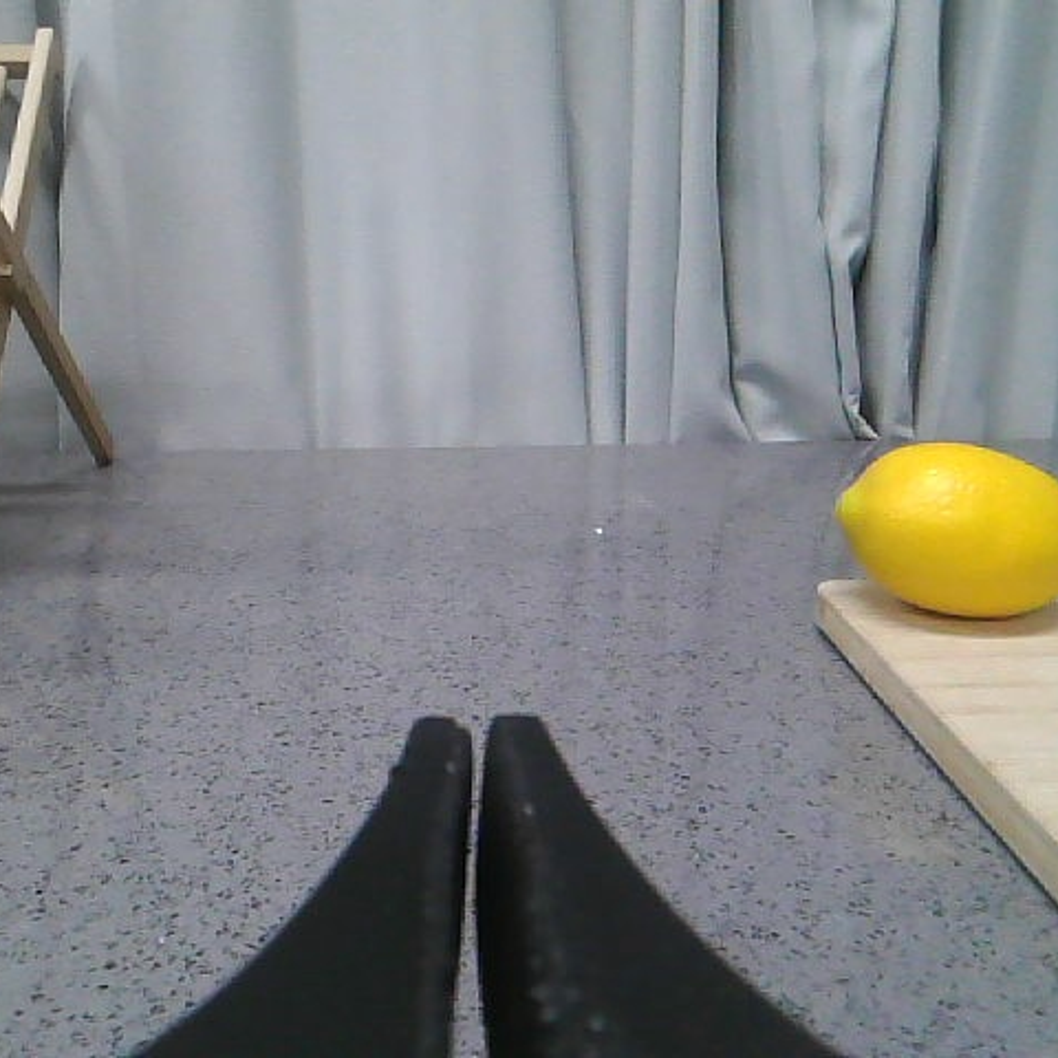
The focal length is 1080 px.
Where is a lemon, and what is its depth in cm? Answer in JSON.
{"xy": [966, 530], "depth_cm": 38.4}
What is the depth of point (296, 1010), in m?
0.066
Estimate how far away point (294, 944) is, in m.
0.073
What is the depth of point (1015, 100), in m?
0.727
